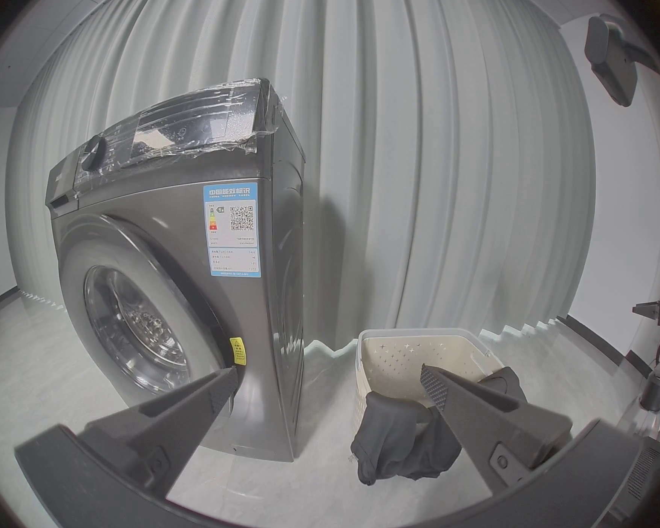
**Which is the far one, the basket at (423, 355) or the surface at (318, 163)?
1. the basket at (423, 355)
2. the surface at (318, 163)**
2.

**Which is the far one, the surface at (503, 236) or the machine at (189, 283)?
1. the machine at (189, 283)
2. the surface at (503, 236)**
2.

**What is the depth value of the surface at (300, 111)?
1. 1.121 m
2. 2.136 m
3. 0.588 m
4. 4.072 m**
3.

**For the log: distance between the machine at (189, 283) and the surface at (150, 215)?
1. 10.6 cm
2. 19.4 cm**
1.

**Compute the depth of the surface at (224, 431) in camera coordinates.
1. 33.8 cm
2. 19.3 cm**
1.

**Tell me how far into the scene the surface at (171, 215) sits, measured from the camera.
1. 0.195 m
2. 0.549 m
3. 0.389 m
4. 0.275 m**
1.

